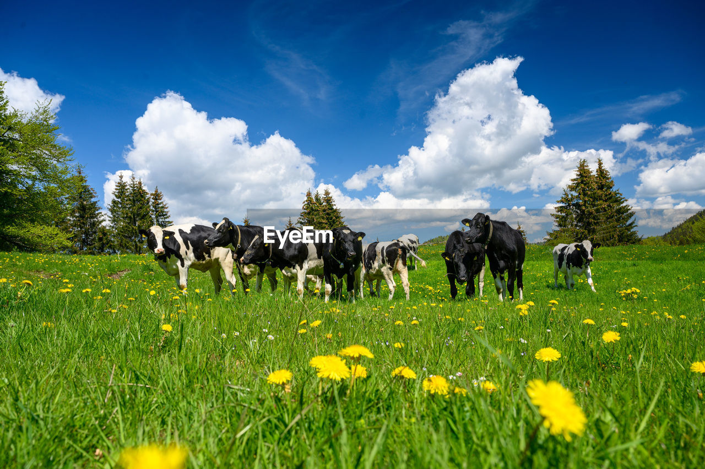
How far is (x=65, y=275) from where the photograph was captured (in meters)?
14.7

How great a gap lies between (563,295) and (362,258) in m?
8.38

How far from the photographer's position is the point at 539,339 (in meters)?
3.29

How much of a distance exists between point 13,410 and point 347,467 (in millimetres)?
1704

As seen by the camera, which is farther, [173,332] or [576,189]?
[576,189]

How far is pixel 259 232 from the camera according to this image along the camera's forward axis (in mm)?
10516

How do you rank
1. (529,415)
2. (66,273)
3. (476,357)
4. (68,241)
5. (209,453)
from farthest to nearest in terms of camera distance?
(68,241) > (66,273) > (476,357) > (529,415) > (209,453)

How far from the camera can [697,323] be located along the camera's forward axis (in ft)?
16.2

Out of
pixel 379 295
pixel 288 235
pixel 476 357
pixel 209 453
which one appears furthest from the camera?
pixel 379 295

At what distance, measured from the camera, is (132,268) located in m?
17.9

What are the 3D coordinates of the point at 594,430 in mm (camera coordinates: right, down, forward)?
(960, 776, 1281)

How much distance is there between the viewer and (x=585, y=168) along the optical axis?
57688 mm

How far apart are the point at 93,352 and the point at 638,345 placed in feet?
15.3

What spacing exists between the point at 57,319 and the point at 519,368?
492 centimetres

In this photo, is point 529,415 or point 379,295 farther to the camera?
point 379,295

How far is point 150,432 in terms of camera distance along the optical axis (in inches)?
59.3

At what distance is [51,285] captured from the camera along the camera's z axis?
20.9ft

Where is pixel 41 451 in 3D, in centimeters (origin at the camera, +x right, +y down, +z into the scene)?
(-124, 86, 128)

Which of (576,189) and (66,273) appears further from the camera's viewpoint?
(576,189)

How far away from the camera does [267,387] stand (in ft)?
5.92

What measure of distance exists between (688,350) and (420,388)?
9.69ft

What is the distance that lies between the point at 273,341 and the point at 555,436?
2.40 metres

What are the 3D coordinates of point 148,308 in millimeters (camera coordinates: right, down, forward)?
(-2637, 957, 4176)
